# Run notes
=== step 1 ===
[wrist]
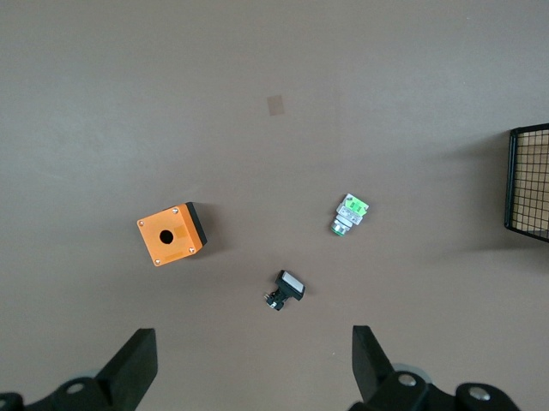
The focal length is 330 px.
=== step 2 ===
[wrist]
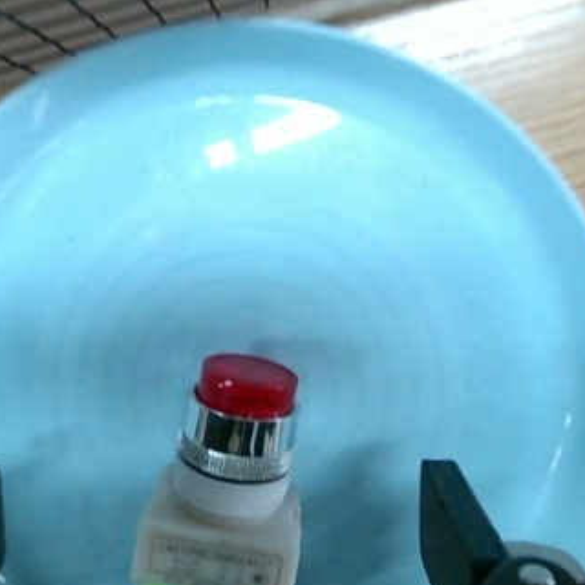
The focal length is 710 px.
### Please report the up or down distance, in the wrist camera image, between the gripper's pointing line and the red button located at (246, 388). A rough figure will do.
Looks like 21 mm up.

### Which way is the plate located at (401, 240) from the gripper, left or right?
The answer is right.

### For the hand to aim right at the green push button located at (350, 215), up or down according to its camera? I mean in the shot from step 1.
Nudge it up.

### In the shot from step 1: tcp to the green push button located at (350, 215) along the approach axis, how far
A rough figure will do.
353 mm.

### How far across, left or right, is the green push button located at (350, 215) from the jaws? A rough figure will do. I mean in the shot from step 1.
123 mm to the right.

